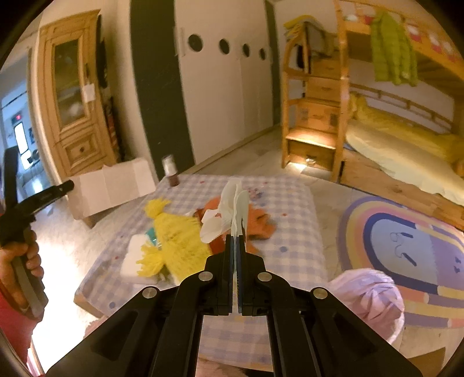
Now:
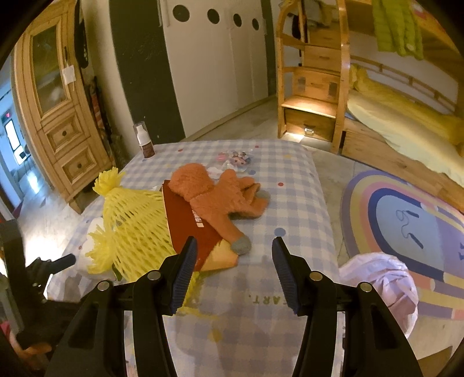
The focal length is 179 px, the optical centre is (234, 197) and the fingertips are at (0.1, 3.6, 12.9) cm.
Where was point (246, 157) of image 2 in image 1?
[257, 192]
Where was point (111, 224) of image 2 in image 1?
[162, 240]
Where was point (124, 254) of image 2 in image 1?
[173, 263]
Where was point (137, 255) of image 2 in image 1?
[183, 264]
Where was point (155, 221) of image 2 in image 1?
[196, 239]
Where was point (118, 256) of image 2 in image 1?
[168, 264]
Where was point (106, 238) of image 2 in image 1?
[157, 250]
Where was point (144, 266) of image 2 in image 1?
[189, 272]
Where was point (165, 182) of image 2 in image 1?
[198, 210]
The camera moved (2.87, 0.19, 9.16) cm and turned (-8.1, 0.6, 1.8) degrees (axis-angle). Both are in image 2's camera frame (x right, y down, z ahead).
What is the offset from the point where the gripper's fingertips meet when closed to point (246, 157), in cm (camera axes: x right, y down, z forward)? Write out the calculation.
In image 1: (257, 192)
Lens distortion: small
Without the rotation = (257, 192) rotated by (8.1, -0.6, -1.8) degrees = (255, 166)
Parallax in x = 255 - 246 = 9 px, too small to triangulate
Depth by eye: about 34.4 cm
Right of the camera: about 2.3 cm
Down from the camera: about -7.9 cm
From the fingertips = (right, down, depth) - fingertips = (2.3, -7.9, 34.4) - (0.1, 3.6, 12.9) = (2.2, -11.5, 21.5) cm
Is that point where the fingertips would close? no
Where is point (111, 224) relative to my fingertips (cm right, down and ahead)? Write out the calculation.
In image 1: (162, 240)
Lens distortion: too large to triangulate
Depth by eye: about 15.7 cm
Right of the camera: about -13.2 cm
Down from the camera: about 2.9 cm
From the fingertips = (right, down, depth) - fingertips = (-13.2, 2.9, 15.7) - (0.1, 3.6, 12.9) = (-13.3, -0.7, 2.8) cm
Is that point where the fingertips would close? no
